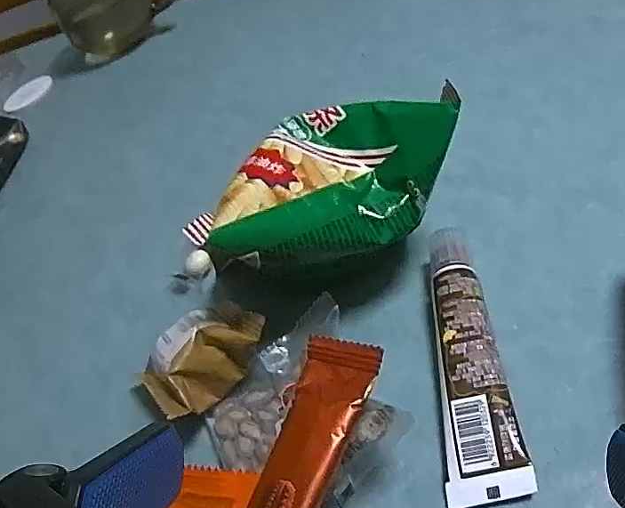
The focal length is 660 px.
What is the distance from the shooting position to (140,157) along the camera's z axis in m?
0.48

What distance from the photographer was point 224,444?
27.7 centimetres

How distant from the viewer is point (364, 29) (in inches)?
20.59

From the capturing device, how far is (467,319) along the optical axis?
0.27m

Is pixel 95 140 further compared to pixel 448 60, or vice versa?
pixel 95 140

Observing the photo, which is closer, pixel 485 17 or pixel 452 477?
pixel 452 477

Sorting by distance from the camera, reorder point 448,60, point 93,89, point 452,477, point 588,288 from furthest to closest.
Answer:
point 93,89 > point 448,60 > point 588,288 > point 452,477

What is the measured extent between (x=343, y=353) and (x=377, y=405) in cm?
2.3

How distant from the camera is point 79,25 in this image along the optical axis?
2.010 feet

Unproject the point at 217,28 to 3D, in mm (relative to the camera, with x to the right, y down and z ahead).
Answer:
(-97, -220, 618)

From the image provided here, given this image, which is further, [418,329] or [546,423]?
[418,329]

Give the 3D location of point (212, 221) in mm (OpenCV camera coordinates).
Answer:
(-41, -13, 264)

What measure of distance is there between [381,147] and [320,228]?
4.9 centimetres

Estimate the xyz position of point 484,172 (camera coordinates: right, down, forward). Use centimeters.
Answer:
(9.6, -4.6, 35.8)

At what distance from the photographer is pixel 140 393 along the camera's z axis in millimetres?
322

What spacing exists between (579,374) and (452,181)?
14.3cm

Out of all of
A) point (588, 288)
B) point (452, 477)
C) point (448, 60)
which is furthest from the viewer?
point (448, 60)

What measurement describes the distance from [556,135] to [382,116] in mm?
132

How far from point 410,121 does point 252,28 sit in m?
0.36

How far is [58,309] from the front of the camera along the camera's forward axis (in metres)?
0.39

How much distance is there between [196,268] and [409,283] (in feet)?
0.39

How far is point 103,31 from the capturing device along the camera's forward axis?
24.49 inches

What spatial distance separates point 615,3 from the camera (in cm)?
45.2
